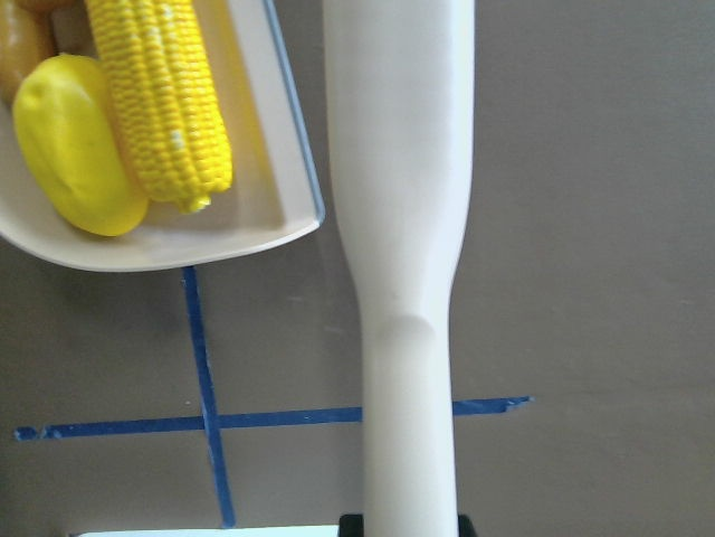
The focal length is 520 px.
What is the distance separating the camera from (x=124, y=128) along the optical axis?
25.7 cm

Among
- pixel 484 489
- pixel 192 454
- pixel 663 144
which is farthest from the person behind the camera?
pixel 192 454

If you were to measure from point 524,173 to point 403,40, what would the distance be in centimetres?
19.9

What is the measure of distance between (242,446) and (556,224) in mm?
258

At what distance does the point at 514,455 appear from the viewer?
33.7cm

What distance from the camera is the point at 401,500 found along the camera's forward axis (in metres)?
0.121

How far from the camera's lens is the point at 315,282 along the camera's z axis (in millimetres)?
339

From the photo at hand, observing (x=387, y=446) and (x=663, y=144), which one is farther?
(x=663, y=144)

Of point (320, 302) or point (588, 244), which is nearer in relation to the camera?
point (588, 244)

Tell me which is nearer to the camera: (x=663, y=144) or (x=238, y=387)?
(x=663, y=144)

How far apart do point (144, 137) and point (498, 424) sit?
0.884 feet

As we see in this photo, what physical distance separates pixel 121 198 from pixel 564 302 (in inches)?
10.35

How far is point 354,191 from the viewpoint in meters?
0.135

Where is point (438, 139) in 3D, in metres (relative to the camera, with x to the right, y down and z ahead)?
(0.020, -0.033, 0.133)

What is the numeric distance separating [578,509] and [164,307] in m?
0.306

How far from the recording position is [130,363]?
36.7 centimetres

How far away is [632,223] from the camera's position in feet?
1.001

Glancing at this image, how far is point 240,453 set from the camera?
0.365m

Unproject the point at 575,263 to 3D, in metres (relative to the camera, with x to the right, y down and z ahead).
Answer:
(0.132, -0.002, 0.313)

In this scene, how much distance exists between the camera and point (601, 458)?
32.9cm

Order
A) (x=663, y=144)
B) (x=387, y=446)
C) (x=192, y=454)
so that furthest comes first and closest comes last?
(x=192, y=454), (x=663, y=144), (x=387, y=446)

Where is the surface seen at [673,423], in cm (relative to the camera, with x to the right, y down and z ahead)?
(19.5, 9.7, 31.9)

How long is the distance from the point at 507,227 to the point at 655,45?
0.421ft
